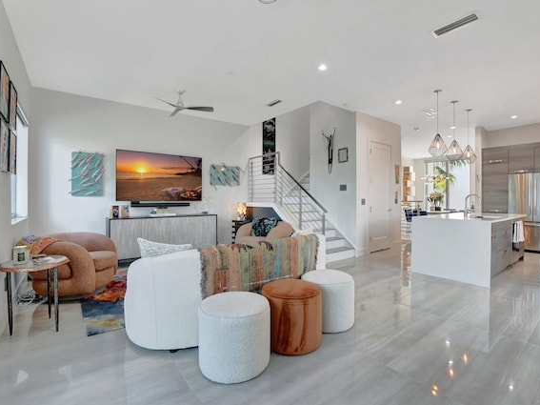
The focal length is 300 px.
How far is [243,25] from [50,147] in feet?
13.4

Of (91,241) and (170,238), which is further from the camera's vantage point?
(170,238)

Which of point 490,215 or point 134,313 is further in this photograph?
point 490,215

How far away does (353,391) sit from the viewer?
187 centimetres

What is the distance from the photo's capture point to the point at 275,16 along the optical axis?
9.56 feet

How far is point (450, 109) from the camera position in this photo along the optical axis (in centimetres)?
582

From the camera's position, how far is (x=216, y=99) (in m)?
5.49

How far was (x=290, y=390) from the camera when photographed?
188 cm

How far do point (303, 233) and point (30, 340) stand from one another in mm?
2661

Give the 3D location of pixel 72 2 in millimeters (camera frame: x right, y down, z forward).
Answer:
(-1807, -1837, 2794)

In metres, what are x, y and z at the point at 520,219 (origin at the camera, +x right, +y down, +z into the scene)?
(4.36, 0.30, 5.07)

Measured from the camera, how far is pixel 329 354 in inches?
90.7

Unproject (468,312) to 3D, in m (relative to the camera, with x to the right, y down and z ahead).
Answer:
(2.12, 1.17, 3.14)

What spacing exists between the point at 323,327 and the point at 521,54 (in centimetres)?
402

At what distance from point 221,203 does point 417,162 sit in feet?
33.8

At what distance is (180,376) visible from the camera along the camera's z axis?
2053 mm

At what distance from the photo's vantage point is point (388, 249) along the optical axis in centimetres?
671

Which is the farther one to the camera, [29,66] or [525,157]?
[525,157]

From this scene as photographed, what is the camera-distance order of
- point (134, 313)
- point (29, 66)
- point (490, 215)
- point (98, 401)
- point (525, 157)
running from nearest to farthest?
1. point (98, 401)
2. point (134, 313)
3. point (29, 66)
4. point (490, 215)
5. point (525, 157)

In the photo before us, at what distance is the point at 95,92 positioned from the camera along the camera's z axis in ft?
17.2

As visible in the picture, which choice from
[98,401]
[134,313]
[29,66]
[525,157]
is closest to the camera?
[98,401]

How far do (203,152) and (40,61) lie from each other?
3233 mm

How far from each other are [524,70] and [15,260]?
20.9 feet
